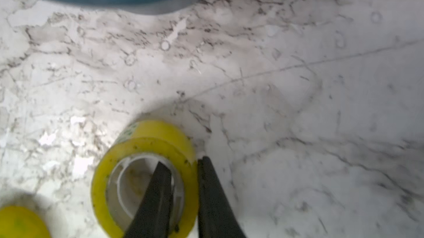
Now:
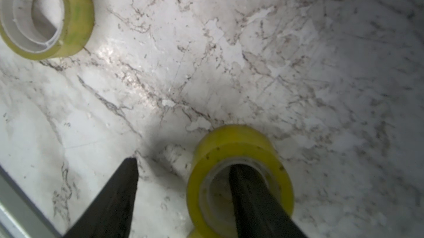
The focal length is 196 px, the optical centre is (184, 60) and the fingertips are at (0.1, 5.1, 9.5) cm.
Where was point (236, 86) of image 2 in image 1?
out of view
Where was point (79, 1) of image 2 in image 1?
out of view
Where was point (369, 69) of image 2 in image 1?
[65, 102]
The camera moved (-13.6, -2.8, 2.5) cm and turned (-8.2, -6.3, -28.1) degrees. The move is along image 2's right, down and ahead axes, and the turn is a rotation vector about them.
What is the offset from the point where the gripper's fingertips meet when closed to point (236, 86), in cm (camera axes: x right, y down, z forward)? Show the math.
In image 1: out of view, so can't triangulate
Estimated depth ≈ 9.8 cm
Right of the camera = (x - centre x) × depth / focal length = (236 - 184) × 9.8 / 196 = 2.6 cm
Down from the camera = (y - centre y) × depth / focal length = (86 - 60) × 9.8 / 196 = 1.3 cm
Offset = (right, down, depth) - fingertips = (2.6, 1.3, 9.8) - (0.1, 5.1, 9.5) = (2.5, -3.8, 0.3) cm
Between the fingers? no
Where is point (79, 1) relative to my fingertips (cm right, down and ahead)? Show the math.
In image 1: out of view, so can't triangulate
Estimated depth ≈ 9.7 cm
Right of the camera ≈ -5.2 cm
Down from the camera ≈ -2.7 cm
Offset = (right, down, depth) - fingertips = (-5.2, -2.7, 9.7) - (0.1, 5.1, 9.5) = (-5.3, -7.8, 0.2) cm
Between the fingers? no
